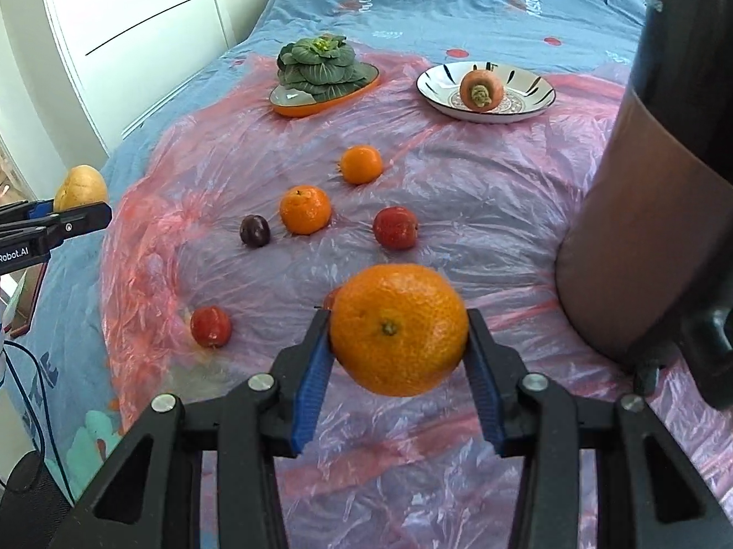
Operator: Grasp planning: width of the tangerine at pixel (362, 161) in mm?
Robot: 42 millimeters or so.
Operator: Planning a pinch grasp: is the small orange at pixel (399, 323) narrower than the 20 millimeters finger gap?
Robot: no
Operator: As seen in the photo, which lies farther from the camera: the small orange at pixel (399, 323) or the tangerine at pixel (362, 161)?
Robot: It's the tangerine.
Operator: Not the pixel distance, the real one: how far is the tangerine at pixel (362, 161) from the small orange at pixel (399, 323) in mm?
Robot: Best guess: 252 millimeters.
